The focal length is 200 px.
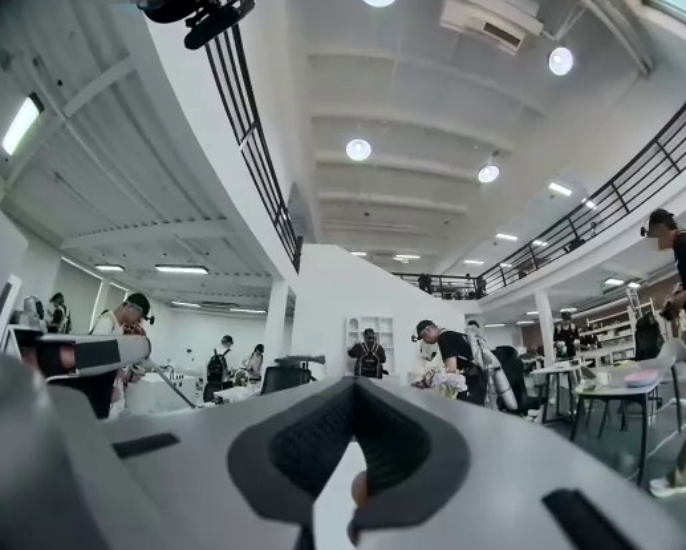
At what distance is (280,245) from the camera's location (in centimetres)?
338.5

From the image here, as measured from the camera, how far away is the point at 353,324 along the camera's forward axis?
4.286 metres

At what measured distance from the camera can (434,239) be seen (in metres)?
8.934

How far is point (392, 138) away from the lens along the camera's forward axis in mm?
4954

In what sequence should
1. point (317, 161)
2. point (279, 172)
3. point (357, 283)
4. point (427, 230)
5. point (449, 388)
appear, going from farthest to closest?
point (427, 230) > point (317, 161) > point (357, 283) > point (279, 172) > point (449, 388)

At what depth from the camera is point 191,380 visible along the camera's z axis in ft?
12.508

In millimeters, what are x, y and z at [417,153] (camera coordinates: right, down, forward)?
(2192, -3677, 5280)

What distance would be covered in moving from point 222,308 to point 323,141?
6141mm

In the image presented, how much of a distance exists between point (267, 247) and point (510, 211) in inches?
282.64

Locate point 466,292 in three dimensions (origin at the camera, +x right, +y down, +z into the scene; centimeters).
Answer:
(477.6, 68.4, 695.3)

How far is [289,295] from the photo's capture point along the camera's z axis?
15.307 ft

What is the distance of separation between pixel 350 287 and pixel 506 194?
597.0 cm

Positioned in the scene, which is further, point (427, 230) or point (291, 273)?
point (427, 230)

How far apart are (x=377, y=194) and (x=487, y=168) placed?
385.3 centimetres

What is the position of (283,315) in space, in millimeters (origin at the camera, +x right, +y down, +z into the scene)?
(-1115, 750, 3628)

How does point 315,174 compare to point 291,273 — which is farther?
point 315,174

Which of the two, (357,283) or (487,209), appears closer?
(357,283)

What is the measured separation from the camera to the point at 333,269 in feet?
16.121

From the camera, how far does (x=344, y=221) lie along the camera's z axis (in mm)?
8275

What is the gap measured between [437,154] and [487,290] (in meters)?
5.588

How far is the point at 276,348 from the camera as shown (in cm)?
323.3

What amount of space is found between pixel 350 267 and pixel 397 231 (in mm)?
4677

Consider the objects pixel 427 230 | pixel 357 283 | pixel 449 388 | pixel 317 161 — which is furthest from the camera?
pixel 427 230
